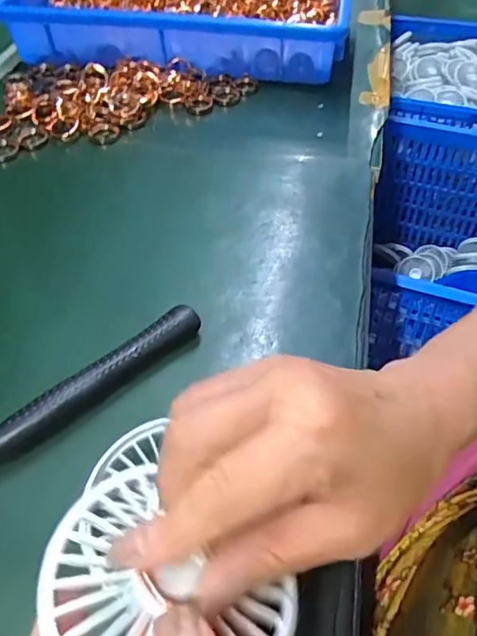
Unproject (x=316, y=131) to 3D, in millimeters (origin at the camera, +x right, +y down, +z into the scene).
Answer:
(73, -174, 463)

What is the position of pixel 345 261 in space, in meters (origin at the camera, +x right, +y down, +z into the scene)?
(0.077, -0.040, 0.358)

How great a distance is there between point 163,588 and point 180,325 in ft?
0.53

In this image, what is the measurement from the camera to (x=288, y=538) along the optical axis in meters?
0.18

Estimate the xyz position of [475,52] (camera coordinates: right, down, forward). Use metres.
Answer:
(0.617, -0.692, 1.264)

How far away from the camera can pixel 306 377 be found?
7.16 inches

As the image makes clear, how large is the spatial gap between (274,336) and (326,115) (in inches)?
10.52

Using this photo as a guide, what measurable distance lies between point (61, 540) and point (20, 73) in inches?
19.68

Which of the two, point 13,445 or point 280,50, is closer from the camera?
point 13,445

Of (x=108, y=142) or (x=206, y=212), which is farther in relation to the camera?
(x=108, y=142)

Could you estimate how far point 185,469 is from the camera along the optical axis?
0.583ft

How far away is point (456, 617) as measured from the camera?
0.27m

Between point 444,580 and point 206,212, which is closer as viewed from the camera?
point 444,580

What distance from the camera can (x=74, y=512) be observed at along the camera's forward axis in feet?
0.65

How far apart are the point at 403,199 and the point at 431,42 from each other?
1.536ft

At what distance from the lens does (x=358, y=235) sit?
37.0 cm

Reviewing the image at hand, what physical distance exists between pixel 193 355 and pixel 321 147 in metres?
0.24

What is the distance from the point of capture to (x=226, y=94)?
0.49 metres

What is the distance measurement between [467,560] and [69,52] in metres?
0.56

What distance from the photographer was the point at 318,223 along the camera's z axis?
385mm

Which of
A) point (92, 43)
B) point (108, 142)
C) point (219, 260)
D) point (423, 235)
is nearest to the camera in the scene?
point (219, 260)

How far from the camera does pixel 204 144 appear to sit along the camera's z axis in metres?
0.45

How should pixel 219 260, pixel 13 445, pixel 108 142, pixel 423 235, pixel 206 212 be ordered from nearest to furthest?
pixel 13 445, pixel 219 260, pixel 206 212, pixel 108 142, pixel 423 235
